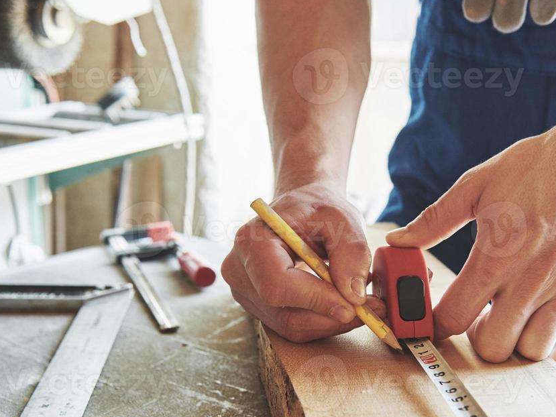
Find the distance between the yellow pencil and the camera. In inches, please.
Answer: 23.2
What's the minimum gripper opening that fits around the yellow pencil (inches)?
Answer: 0.3
